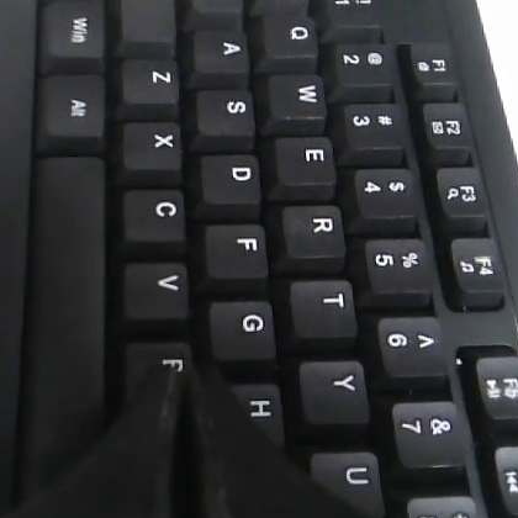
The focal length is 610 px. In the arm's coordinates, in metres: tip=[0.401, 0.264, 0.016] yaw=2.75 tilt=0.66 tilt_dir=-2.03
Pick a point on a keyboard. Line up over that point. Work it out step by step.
Keyboard: pixel (238, 185)
Spot straight below the gripper: (179, 442)
Offset right in the image ≈ 0.015 m
Offset up in the image ≈ 0.061 m
Image right, in the arm's axes = (cos(yaw), sin(yaw)) = (cos(2.75), sin(2.75)) = (-0.924, 0.382)
Image up, in the arm's axes = (-sin(yaw), cos(yaw)) = (-0.382, -0.924)
Move = offset right × image right + offset up × image up = 0.015 × (-0.924, 0.382) + 0.061 × (-0.382, -0.924) = (-0.037, -0.051) m
Goal = tip + move = (0.401, 0.264) + (-0.037, -0.051) = (0.364, 0.213) m
Distance to move = √((-0.037)² + (-0.051)²) = 0.063 m
Lined up to begin with (within 0.02 m)? 0.063 ≥ 0.02, so no
